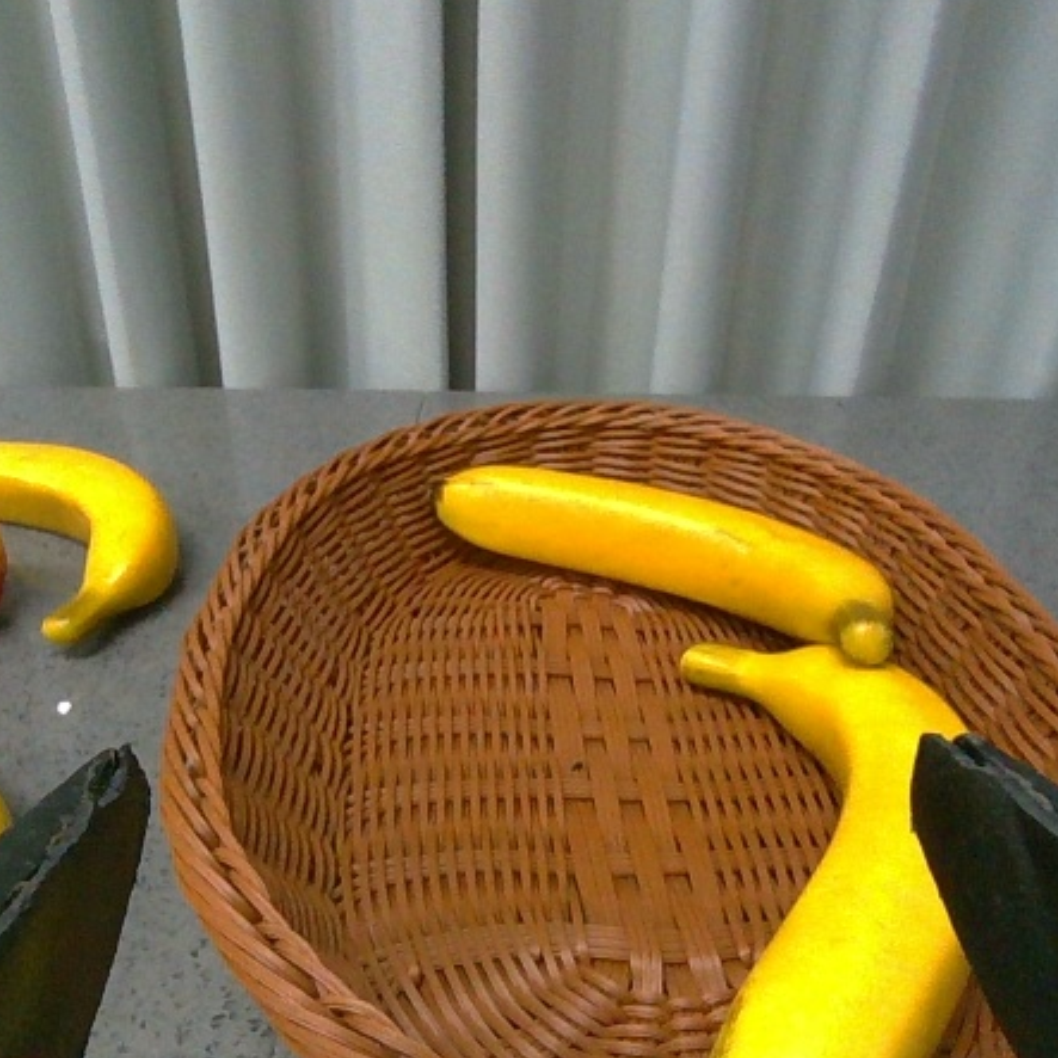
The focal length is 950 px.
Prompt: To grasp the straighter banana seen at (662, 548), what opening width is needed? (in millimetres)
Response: 40 millimetres

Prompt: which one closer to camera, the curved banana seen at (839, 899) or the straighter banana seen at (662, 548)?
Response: the curved banana

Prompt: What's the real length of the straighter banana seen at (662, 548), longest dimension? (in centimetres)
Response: 17.6 centimetres

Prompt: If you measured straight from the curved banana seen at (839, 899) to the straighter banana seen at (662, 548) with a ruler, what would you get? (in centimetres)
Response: 16.8 centimetres

